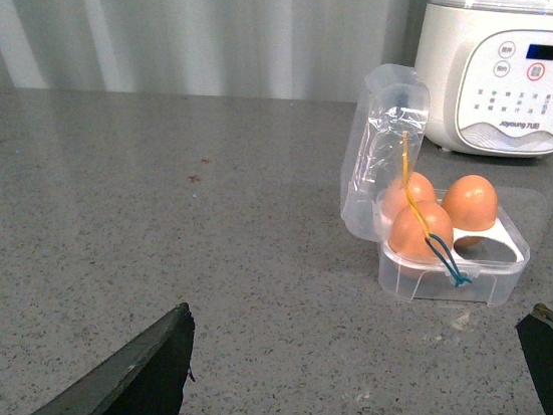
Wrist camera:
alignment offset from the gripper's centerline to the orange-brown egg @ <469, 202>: 9.8 cm right; 5.4 cm down
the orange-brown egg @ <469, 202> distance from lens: 28.6 cm
